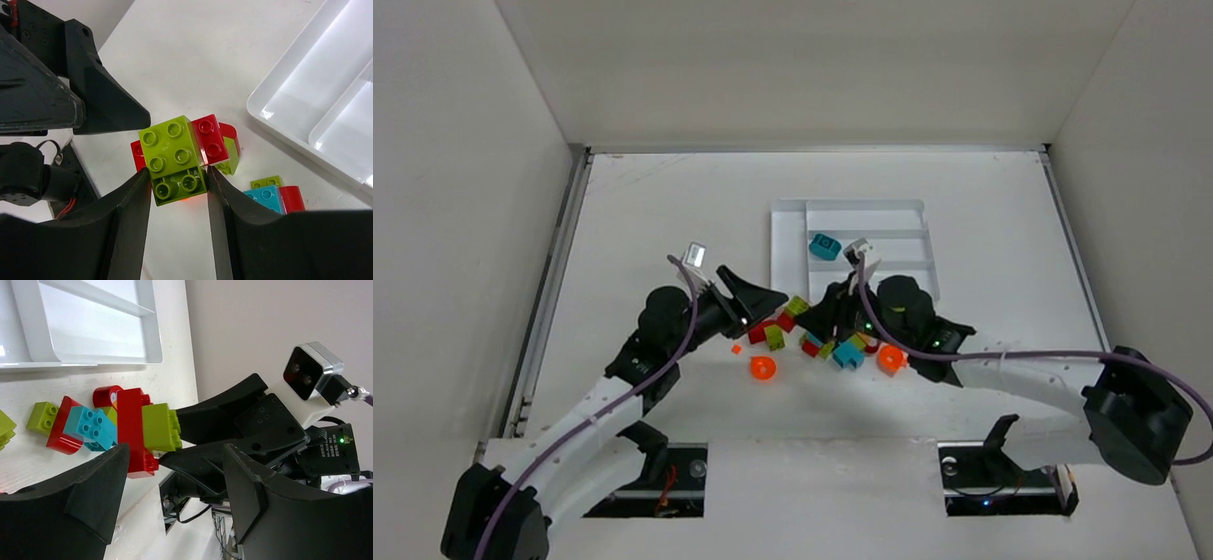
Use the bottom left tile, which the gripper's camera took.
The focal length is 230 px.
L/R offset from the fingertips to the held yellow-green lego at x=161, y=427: left by 0.013 m
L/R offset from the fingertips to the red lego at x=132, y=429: left by 0.035 m
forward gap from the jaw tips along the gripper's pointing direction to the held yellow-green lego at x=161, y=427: 0.020 m
